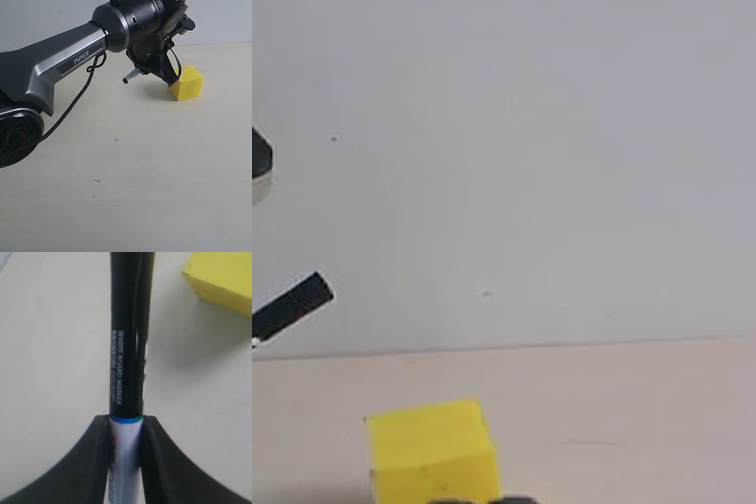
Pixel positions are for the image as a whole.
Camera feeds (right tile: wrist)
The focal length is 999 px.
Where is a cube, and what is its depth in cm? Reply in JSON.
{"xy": [425, 470], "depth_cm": 43.8}
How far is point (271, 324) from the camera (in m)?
0.43
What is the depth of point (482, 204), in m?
0.69
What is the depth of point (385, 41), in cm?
65.2
